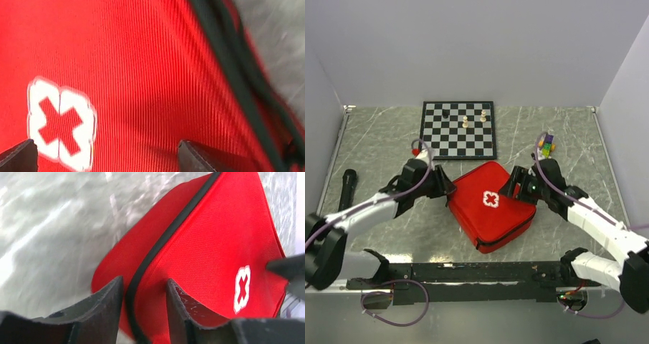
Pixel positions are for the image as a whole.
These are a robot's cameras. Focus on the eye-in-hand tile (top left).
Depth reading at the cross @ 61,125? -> About 0.189 m.
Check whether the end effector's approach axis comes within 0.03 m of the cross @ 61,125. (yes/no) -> No.
